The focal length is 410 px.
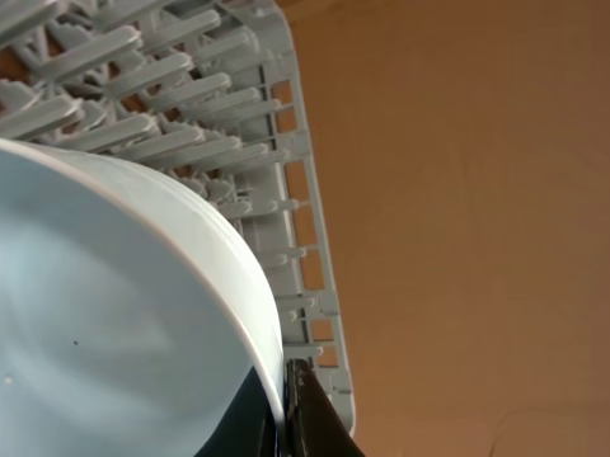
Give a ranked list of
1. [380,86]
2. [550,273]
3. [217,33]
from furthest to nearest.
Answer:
[380,86]
[550,273]
[217,33]

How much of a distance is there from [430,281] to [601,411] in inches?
10.05

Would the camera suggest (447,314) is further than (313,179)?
Yes

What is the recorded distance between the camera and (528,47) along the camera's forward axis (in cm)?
54.3

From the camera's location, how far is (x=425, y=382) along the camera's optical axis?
0.606 meters

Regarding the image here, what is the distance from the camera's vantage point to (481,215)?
570mm

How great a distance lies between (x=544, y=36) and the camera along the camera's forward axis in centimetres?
53.6

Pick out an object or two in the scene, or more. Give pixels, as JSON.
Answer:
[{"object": "pale blue-teal bowl", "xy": [42, 292]}]

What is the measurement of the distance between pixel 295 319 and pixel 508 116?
0.383 metres

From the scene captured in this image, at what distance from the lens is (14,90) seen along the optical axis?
0.756 ft

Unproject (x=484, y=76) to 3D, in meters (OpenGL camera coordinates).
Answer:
(0.239, 0.203, -0.561)

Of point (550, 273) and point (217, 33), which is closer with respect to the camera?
point (217, 33)

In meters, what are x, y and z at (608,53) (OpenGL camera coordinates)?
(0.364, 0.210, -0.514)

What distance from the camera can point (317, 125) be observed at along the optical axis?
0.645 meters

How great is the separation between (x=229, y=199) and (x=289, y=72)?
0.537 ft

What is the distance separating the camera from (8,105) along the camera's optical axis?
22.9 cm

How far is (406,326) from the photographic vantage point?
2.005 feet

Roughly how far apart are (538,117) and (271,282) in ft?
1.311
